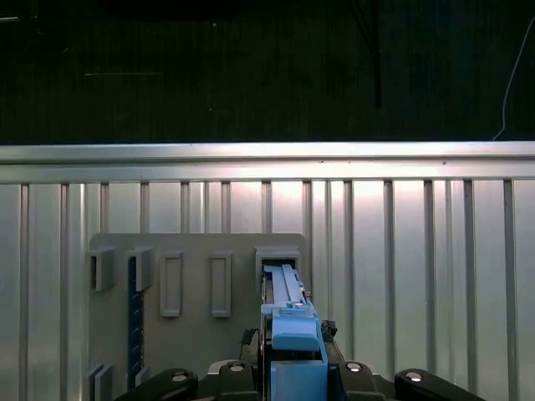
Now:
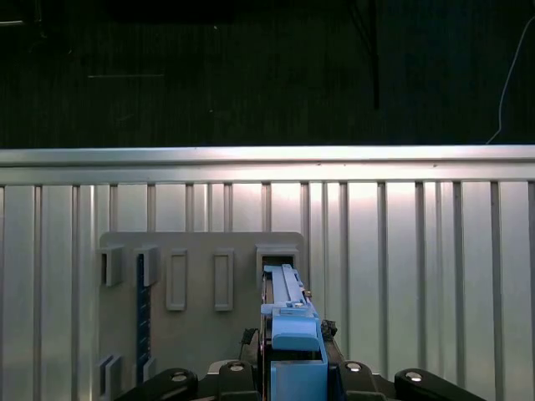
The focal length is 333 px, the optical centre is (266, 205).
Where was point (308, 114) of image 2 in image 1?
[308, 113]
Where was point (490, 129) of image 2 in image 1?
[492, 128]
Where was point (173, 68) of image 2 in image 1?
[171, 66]
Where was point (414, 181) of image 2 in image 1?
[422, 180]
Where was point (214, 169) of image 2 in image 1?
[211, 166]
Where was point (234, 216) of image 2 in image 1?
[232, 217]
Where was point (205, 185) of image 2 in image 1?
[201, 184]
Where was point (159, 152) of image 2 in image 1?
[152, 149]
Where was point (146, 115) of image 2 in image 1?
[144, 114]
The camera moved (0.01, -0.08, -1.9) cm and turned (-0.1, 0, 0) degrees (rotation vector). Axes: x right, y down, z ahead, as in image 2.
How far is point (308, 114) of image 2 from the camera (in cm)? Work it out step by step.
In image 1: (308, 113)
Lens distortion: small
Corrected for the turn = (308, 113) rotated by (0.1, 0, 0) degrees = (308, 112)
Shift in y = 112 - 114 = -2 px, too small to triangulate
Depth by eye ≈ 114.4 cm
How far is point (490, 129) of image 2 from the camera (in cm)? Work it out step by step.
In image 1: (492, 128)
Lens distortion: small
Corrected for the turn = (492, 128) rotated by (0.1, 0, 0) degrees = (492, 127)
Shift in x = 492 - 490 = 2 px, too small to triangulate
Depth by eye ≈ 115.8 cm
